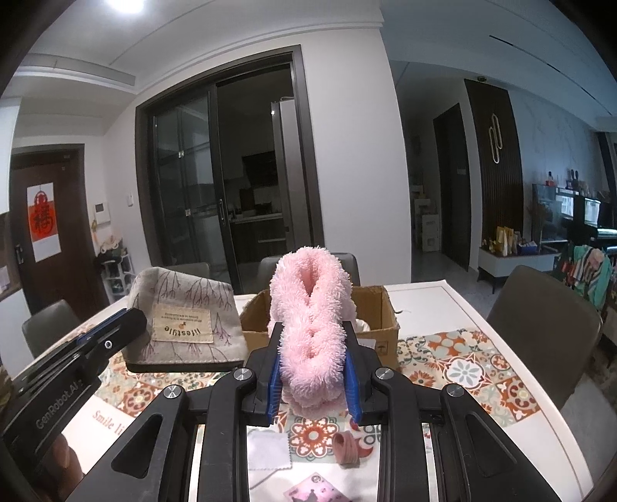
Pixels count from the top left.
1. What's the distance from my viewpoint to the white cloth at column 268, row 450? Answer in m.
0.26 m
2. Give me the direct distance from the fuzzy pink slipper at column 311, row 328 to the white cloth at column 268, row 450. Answer in m.
0.29 m
3. Which one's further back, the point at column 392, row 267 or the fuzzy pink slipper at column 311, row 328?
The point at column 392, row 267
4. Distance between the point at column 375, row 119 and the point at column 182, row 108 please
Answer in m.
1.55 m
5. closer to camera: the point at column 182, row 108 or the point at column 455, row 106?
The point at column 182, row 108
6. If you measured from the camera, would the point at column 375, row 119 or the point at column 490, row 228 be closer?
The point at column 375, row 119
7. Between the point at column 434, row 167 and the point at column 300, row 164, what's closest to the camera?
The point at column 300, row 164
